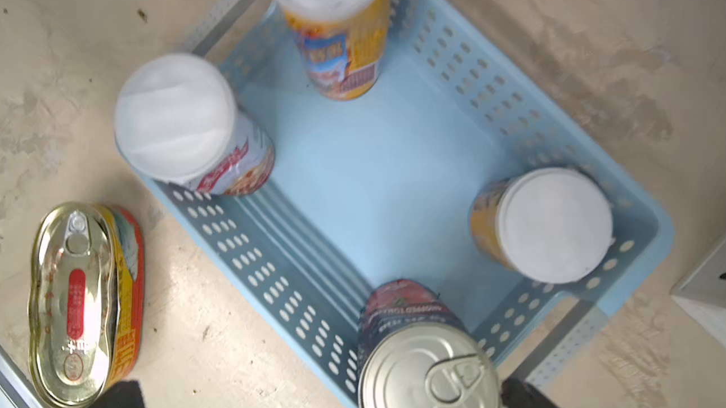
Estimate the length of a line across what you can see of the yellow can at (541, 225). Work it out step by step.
Actual size ≈ 6.9 cm
Edge pixels: (515, 270), (574, 169)
Size in pixels = √((574 − 515)² + (270 − 169)²) = 117 px
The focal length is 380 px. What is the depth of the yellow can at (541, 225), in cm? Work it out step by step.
Depth = focal length × actual size ÷ size in pixels = 380 × 6.9 ÷ 117 = 22.4 cm
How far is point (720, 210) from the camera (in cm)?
29.9
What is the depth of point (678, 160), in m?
0.303
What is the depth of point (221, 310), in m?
0.327
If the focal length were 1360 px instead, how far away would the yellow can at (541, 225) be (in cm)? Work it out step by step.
Depth = focal length × actual size ÷ size in pixels = 1360 × 6.9 ÷ 117 = 80.2 cm
